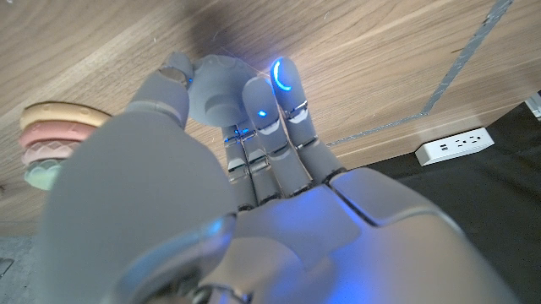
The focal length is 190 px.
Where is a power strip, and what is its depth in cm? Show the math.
Position in the image: (454, 144)
Edges: (451, 136), (457, 157)
Size in the image = √((457 − 451)² + (157 − 136)²) = 22 px
Actual size ≈ 5.4 cm
Depth = focal length × actual size ÷ size in the image = 190 × 5.4 ÷ 22 = 46.6 cm
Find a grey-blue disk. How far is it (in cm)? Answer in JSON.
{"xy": [216, 89], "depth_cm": 12.8}
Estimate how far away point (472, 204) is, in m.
0.491
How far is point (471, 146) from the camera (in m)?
0.478
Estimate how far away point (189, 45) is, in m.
0.168
